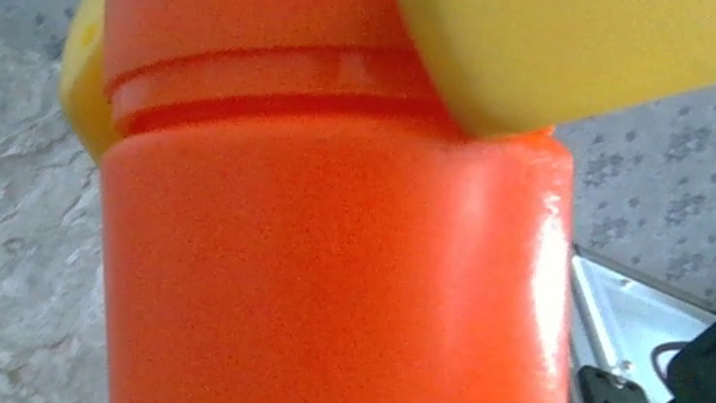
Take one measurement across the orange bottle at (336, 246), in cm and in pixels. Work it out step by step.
True size ≈ 4.5 cm
Edge pixels: (105, 246), (566, 246)
Size in pixels = 566 − 105 = 461 px
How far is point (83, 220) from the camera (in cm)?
43.8
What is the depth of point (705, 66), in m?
0.045
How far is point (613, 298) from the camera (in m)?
0.685
